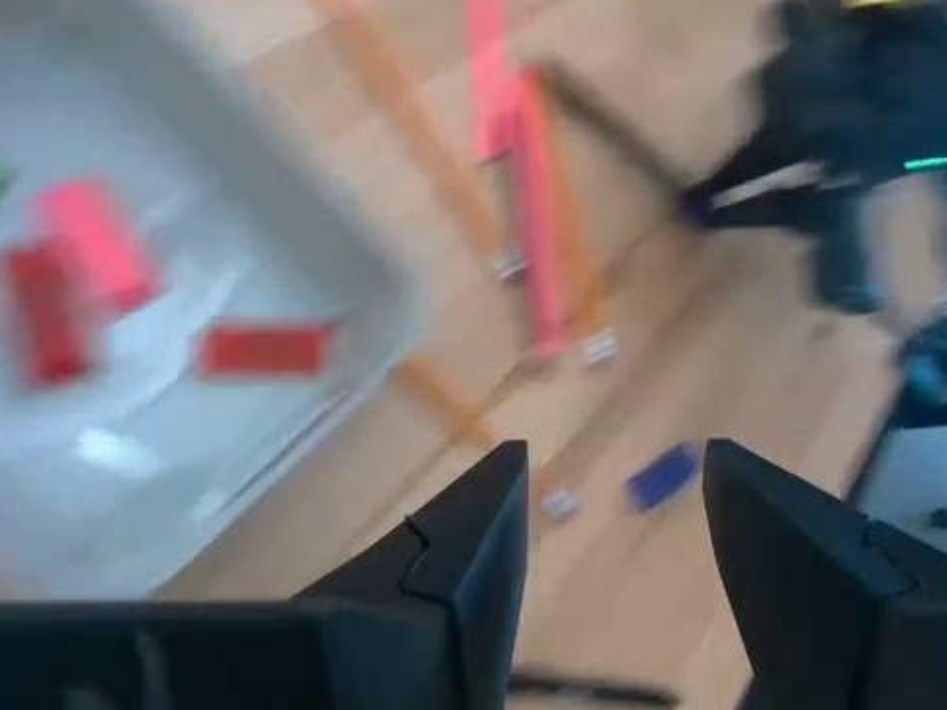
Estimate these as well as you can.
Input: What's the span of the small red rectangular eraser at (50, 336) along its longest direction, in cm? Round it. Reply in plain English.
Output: From one end to the other, the small red rectangular eraser at (50, 336) is roughly 5 centimetres.
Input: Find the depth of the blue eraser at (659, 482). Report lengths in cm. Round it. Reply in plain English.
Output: The camera sees the blue eraser at (659, 482) at a depth of 36 centimetres.
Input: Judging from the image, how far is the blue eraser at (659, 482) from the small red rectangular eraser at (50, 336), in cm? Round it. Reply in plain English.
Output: Straight-line distance, the blue eraser at (659, 482) to the small red rectangular eraser at (50, 336): 29 centimetres.
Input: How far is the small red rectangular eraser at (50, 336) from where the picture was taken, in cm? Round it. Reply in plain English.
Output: The distance from the camera to the small red rectangular eraser at (50, 336) is 22 centimetres.
